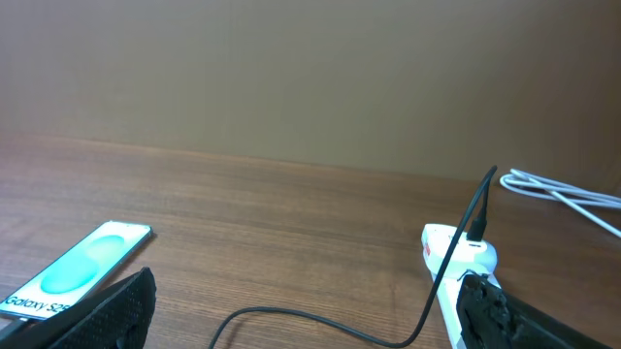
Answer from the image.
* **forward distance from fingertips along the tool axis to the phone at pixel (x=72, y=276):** 175 millimeters
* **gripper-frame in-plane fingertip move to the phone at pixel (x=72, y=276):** 244 millimeters left, then 160 millimeters down
